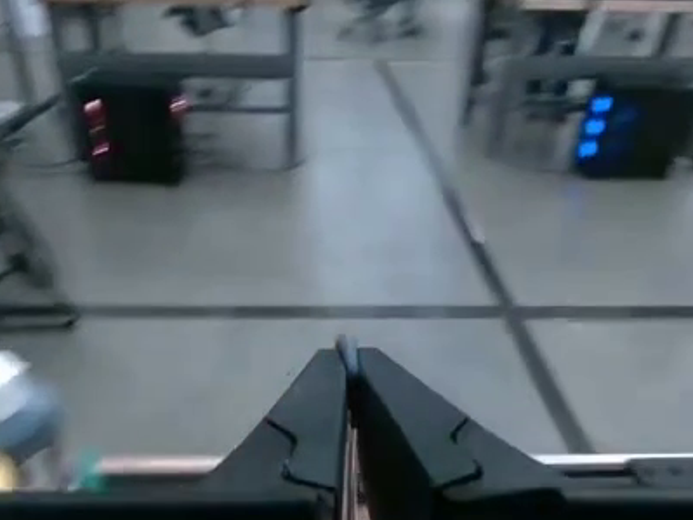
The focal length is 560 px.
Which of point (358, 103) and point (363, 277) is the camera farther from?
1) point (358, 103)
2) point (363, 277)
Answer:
1)
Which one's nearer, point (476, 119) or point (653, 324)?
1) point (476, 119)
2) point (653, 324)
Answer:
2)
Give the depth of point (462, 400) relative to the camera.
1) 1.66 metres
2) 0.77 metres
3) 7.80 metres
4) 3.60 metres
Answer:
1)
